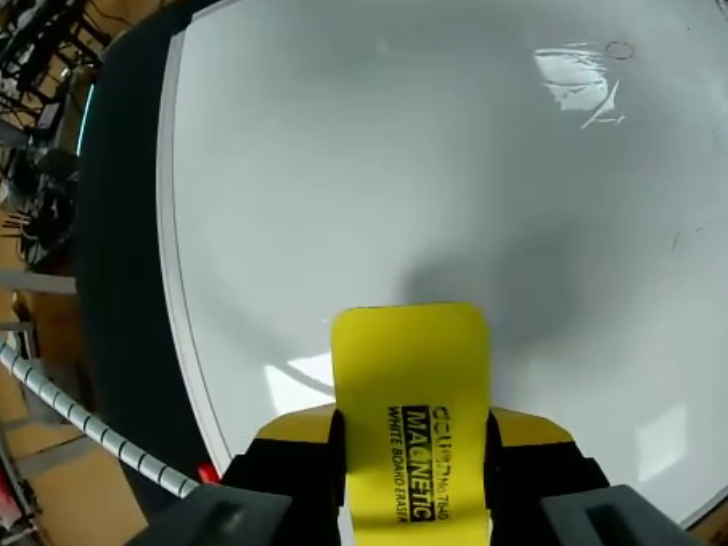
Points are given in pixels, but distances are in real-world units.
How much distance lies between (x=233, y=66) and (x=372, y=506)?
11.14 inches

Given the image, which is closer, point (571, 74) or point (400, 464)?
point (400, 464)

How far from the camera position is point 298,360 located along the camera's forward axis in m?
0.187

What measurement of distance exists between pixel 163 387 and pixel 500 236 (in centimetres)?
24.4

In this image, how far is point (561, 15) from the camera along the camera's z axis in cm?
17.9

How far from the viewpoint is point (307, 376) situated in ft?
0.609

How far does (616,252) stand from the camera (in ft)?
0.539

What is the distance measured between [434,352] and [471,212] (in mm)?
109

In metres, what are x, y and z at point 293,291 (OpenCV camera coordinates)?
(-0.040, 0.011, 0.191)

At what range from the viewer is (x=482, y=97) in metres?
0.184

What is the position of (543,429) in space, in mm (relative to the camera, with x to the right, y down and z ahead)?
(49, 46, 79)

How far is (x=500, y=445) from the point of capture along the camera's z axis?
0.252ft

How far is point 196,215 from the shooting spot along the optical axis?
205 mm

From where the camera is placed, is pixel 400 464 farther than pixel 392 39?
No

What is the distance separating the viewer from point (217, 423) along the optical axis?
192mm

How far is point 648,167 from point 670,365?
14.0cm

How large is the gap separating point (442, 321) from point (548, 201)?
4.99 inches

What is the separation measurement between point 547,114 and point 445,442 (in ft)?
0.651

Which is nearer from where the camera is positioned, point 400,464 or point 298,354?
point 400,464

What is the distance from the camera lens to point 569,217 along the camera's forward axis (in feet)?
0.560

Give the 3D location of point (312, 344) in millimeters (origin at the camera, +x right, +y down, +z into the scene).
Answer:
(-29, 40, 187)
